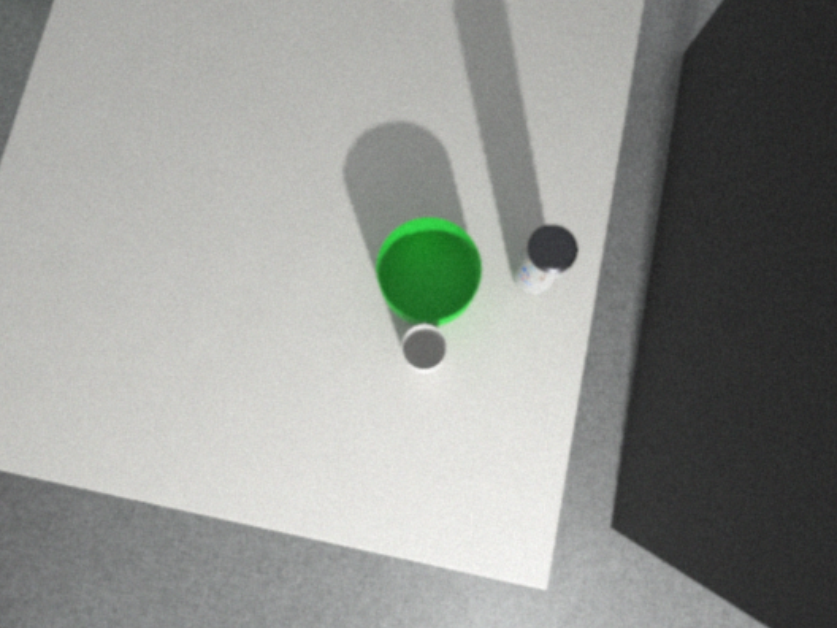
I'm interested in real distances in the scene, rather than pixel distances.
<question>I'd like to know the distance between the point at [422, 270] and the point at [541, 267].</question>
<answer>7 inches</answer>
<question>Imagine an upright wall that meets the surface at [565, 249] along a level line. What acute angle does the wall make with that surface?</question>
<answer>89°</answer>
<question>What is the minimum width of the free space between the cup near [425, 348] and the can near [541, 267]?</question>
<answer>4 inches</answer>
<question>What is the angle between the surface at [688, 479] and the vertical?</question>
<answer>0°</answer>
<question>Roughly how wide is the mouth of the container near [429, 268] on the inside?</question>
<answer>5 inches</answer>
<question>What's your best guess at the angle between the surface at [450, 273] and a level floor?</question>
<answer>0°</answer>
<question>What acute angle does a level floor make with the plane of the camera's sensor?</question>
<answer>8°</answer>
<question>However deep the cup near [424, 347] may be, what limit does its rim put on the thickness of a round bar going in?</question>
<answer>2 inches</answer>
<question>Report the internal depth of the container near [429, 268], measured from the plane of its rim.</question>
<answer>2 inches</answer>
